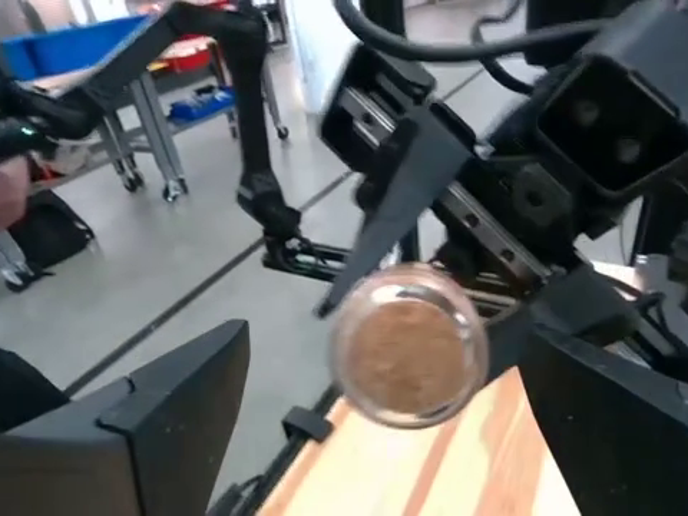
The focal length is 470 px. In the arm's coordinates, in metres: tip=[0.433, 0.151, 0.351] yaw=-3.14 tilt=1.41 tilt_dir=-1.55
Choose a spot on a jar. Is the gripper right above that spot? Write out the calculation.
Jar: at (406, 351)
Spot straight below the gripper: (386, 338)
Offset right in the picture ≈ 0.004 m
Offset up in the picture ≈ -0.002 m
Picture right, in the arm's axes = (cos(yaw), sin(yaw)) = (cos(-3.14), sin(-3.14)) = (-1.000, -0.002)
Picture up, in the arm's axes = (-sin(yaw), cos(yaw)) = (0.002, -1.000)
Move = offset right × picture right + offset up × picture up = 0.004 × (-1.000, -0.002) + (-0.002) × (0.002, -1.000) = (-0.004, 0.002) m
Target = tip + move = (0.433, 0.151) + (-0.004, 0.002) = (0.429, 0.153) m
Length of the move = √((-0.004)² + 0.002²) = 0.004 m
Lined up (within 0.02 m)? 0.004 < 0.02, so yes
